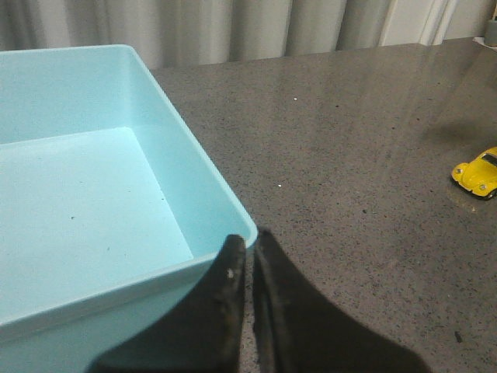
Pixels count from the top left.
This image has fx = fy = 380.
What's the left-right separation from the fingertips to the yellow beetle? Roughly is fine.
27cm to the right

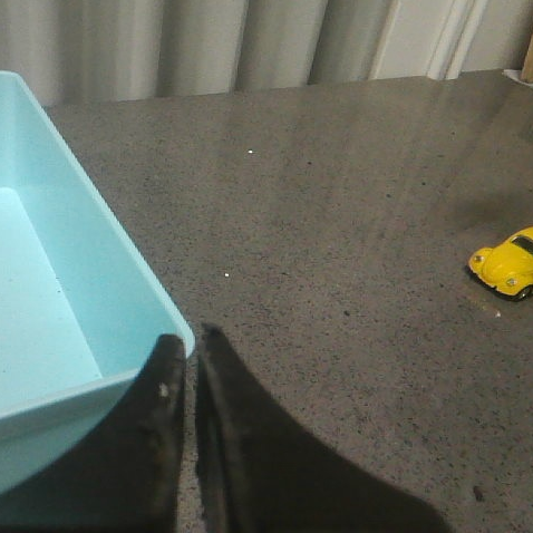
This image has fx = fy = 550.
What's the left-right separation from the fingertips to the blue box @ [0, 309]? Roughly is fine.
12cm to the left

